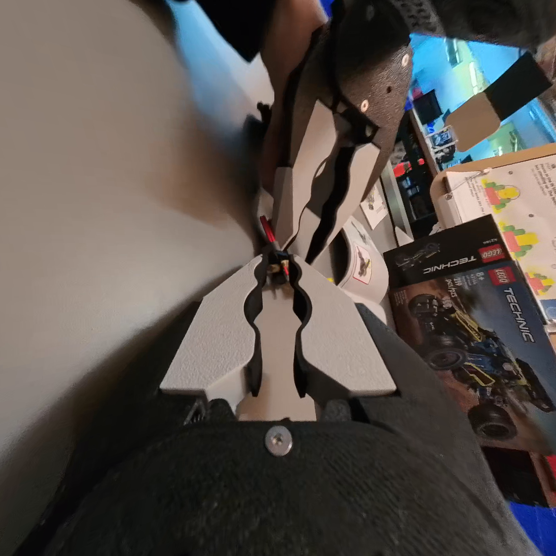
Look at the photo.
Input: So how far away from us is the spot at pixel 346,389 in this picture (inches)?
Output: 2.5 in
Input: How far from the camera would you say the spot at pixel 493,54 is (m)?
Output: 4.407 m
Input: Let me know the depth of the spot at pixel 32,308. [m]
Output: 0.083 m
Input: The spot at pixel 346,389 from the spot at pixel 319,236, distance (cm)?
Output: 14.4 cm
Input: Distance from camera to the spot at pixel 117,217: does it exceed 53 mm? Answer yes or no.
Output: yes
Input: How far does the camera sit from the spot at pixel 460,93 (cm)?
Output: 453.2 cm
